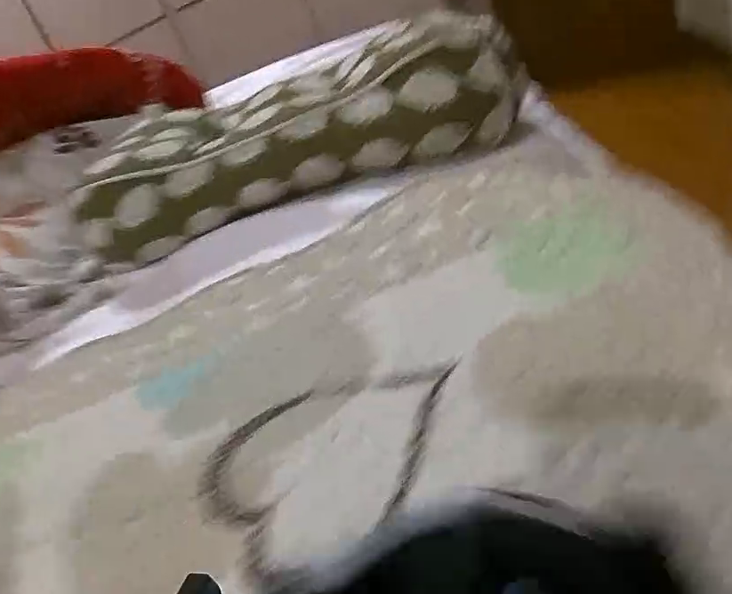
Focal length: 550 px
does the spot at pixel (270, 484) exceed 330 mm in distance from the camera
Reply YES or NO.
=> NO.
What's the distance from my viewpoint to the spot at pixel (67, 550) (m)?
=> 0.244 m.
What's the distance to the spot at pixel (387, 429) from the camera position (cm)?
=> 23.6 cm.
